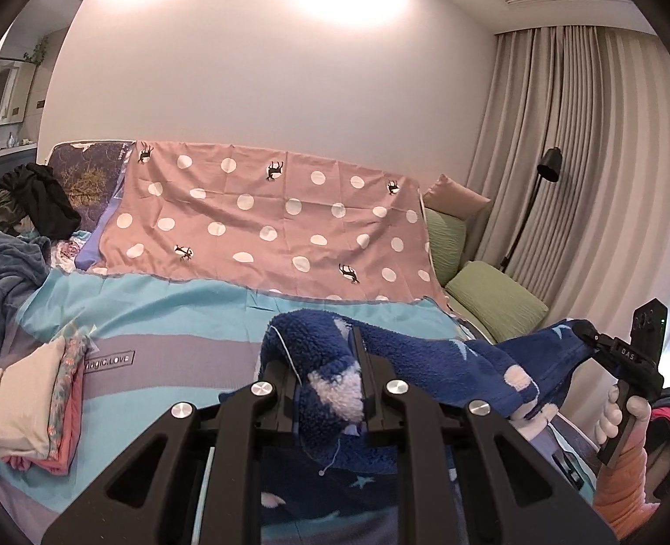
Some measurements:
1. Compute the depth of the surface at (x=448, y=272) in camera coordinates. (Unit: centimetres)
It's roughly 142.5 centimetres from the lens.
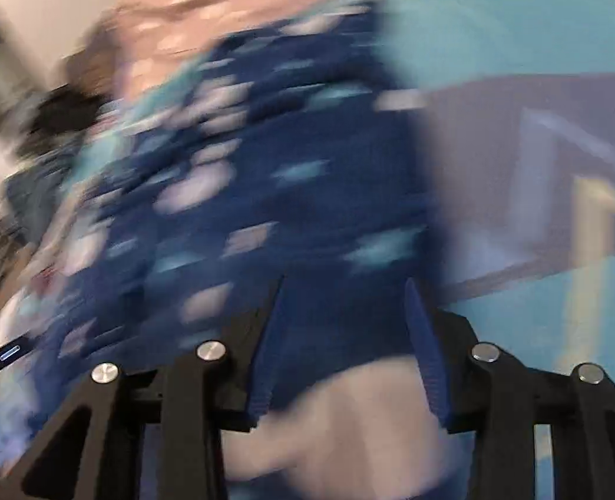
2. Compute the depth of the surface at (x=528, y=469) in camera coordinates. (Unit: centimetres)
It's roughly 4.5 centimetres from the lens.
